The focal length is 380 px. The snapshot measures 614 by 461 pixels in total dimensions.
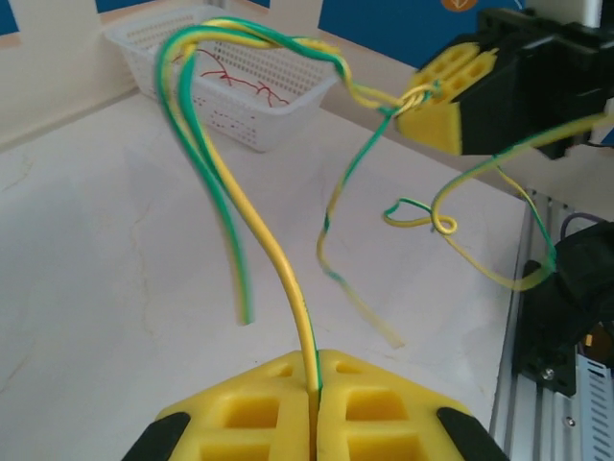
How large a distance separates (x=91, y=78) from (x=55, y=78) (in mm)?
64

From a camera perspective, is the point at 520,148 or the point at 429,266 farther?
the point at 429,266

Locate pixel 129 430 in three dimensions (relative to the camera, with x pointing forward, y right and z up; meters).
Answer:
(0.323, -0.155, -0.174)

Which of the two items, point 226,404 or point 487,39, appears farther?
point 487,39

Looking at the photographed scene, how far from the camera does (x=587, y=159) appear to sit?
645mm

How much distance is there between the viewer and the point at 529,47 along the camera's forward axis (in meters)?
0.197

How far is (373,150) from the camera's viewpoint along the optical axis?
69.7cm

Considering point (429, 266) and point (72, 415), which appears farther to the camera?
point (429, 266)

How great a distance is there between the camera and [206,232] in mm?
490

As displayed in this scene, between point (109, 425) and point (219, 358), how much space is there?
0.352ft

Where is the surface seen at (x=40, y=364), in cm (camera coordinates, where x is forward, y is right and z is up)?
(34.5, -24.7, -12.4)

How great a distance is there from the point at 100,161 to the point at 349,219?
1.217 feet

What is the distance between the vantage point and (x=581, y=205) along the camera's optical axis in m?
0.692

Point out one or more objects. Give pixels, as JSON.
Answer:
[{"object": "yellow-green strand", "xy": [279, 260]}]

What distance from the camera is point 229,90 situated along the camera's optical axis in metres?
0.543

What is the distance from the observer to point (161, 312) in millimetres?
403

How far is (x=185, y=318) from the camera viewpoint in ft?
1.325

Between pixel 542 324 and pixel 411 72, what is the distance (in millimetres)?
479
